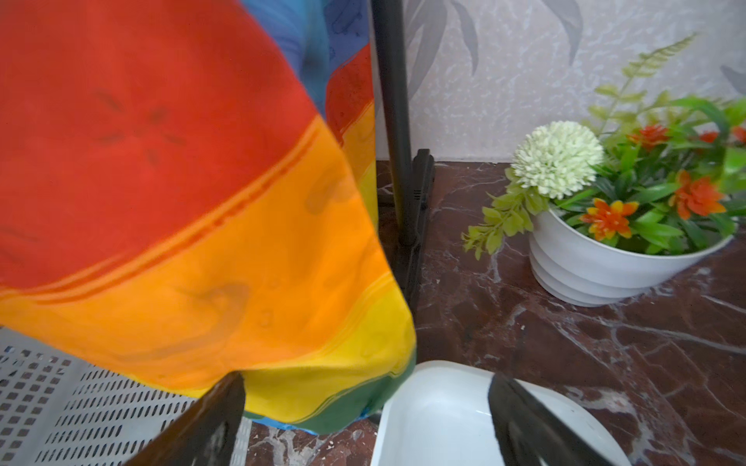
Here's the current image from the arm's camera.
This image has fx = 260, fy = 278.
Along the approach axis, how far is the white basket @ (79,416) ahead of the jaws? A rough figure will do. Answer in a sentence. The forward offset of the white basket @ (79,416) from the gripper's fingertips along the tool axis is 13 centimeters.
What is the Euclidean distance from the gripper fingertips to the white tray @ (436,429)? A rough figure will do. Answer in a sentence. The distance from the fingertips to the white tray @ (436,429) is 20 centimeters.
how much do i slide the jaws over and up or down so they're lined up on the white basket @ (79,416)
A rough figure will do. Answer in a sentence. For a straight-on approach to the white basket @ (79,416), shift the end effector 35 centimeters left and 24 centimeters down.
